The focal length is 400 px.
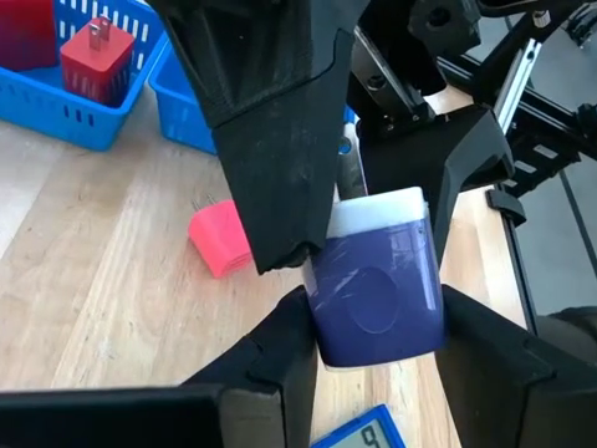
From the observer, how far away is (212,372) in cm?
6.4

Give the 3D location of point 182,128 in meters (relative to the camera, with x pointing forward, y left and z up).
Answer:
(0.302, 0.084, 0.069)

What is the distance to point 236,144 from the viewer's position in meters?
0.082

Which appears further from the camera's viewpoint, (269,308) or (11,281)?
(269,308)

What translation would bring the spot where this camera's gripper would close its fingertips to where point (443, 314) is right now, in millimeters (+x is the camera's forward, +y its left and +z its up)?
(-22, -12, 0)

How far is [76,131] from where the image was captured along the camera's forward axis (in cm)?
27.4

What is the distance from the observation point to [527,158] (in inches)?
25.04

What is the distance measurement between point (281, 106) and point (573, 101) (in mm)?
3614

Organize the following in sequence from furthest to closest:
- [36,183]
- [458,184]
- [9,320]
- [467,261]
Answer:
1. [467,261]
2. [36,183]
3. [9,320]
4. [458,184]

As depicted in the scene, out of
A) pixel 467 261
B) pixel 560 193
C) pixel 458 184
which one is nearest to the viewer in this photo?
pixel 458 184

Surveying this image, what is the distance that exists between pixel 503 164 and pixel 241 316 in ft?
0.617

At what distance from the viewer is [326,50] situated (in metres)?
0.078

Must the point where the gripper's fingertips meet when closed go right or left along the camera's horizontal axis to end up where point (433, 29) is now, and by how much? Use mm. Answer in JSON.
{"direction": "right", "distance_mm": 24}

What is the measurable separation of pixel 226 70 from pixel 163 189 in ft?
0.744

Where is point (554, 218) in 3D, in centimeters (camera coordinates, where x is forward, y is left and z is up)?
(208.3, -140.3, 3.1)

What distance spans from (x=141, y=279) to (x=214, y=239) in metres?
0.052

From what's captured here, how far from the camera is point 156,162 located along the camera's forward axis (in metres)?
0.309

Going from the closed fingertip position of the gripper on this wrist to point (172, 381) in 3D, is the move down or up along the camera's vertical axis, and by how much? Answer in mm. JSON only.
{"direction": "down", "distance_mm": 71}

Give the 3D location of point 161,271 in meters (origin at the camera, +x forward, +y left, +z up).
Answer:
(0.269, 0.088, -0.031)

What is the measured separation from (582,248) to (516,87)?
2.016m

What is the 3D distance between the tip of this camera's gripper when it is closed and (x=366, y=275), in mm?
27

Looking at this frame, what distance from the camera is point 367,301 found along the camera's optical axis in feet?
0.273

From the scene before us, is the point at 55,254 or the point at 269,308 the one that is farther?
the point at 269,308

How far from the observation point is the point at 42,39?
0.289 m

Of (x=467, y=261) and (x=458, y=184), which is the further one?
(x=467, y=261)

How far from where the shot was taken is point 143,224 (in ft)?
0.921

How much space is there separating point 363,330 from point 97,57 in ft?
0.854
